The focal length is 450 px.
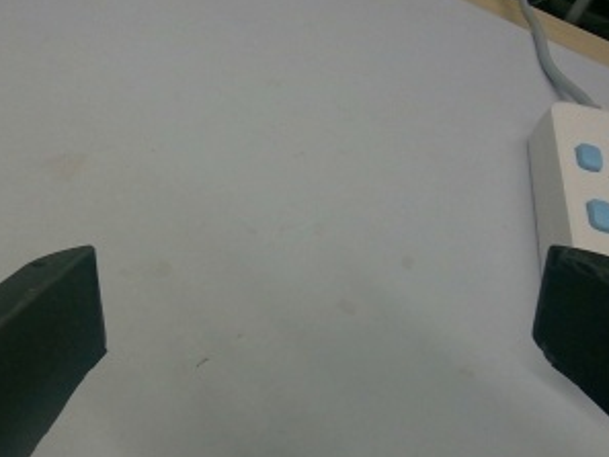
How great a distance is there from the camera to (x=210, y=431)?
0.169 m

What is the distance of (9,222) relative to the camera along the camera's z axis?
21.0 cm

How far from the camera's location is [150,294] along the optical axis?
0.199m

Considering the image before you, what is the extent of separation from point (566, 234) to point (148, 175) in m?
0.215

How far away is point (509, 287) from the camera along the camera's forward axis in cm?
22.9

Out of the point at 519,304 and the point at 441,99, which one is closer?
the point at 519,304

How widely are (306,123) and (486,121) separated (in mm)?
124

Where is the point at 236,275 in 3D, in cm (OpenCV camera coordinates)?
(-3.2, 2.3, 21.1)

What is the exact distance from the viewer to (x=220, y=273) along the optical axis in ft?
0.691

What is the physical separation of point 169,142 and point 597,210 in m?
0.228

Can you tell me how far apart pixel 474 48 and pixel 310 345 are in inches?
11.41

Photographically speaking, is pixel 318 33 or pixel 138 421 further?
pixel 318 33

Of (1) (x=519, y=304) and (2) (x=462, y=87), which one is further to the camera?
(2) (x=462, y=87)

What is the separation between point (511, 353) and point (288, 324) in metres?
0.103

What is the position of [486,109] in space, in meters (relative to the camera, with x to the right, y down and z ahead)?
(0.126, -0.082, 0.316)

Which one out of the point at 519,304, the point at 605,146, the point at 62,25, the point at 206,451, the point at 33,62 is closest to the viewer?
the point at 206,451

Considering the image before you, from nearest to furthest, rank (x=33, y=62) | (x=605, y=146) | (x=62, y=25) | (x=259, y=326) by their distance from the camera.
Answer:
(x=259, y=326) → (x=605, y=146) → (x=33, y=62) → (x=62, y=25)

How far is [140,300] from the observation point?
196 millimetres

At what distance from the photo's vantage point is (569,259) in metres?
0.085

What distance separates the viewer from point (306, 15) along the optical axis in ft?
1.191

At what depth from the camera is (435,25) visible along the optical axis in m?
0.377

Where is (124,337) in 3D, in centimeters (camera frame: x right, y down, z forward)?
(-7.7, 4.7, 18.6)

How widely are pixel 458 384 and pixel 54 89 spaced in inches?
11.14
